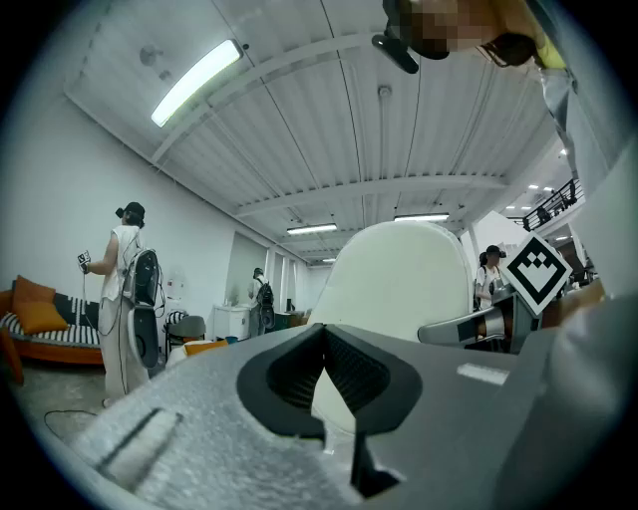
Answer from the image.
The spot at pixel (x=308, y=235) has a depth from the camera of 4.59 meters.
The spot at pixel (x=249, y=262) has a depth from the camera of 3.78 meters.
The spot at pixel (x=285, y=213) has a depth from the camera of 3.43 meters.
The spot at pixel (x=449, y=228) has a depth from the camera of 3.55 meters.
